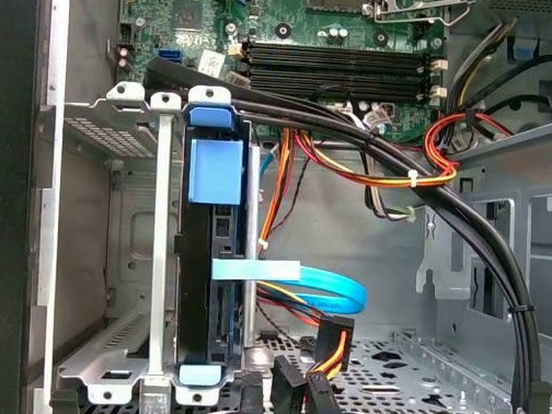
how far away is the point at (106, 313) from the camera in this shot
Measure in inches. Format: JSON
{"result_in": 12.1}
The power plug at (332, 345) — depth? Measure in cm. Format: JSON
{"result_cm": 19.1}
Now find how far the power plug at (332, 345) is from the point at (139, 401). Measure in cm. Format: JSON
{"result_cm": 8.5}
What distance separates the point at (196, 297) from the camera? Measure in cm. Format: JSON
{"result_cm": 17.9}
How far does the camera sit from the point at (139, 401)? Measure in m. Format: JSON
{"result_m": 0.171}
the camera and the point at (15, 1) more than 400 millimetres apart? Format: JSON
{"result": false}
